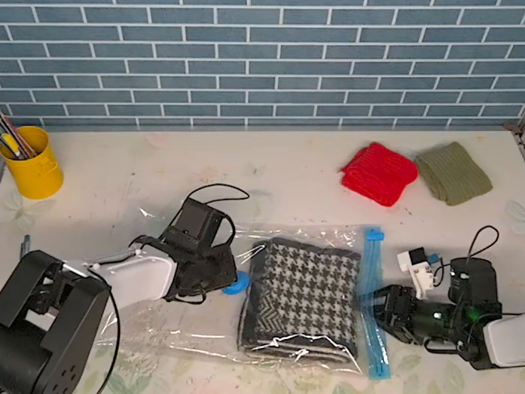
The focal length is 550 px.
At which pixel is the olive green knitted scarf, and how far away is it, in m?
(450, 171), 1.101 m
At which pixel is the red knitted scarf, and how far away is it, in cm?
(380, 174), 110.1 cm
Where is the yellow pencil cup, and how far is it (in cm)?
(39, 177), 105.5 cm
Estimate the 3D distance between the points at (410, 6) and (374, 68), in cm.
14.8
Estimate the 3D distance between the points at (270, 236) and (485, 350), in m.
0.42
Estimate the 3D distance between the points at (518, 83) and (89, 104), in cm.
92.5
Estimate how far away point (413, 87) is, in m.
1.18
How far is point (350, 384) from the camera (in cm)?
87.7
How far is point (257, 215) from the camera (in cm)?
108.7
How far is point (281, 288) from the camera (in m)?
0.94
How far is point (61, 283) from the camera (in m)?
0.55
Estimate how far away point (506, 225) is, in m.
1.09
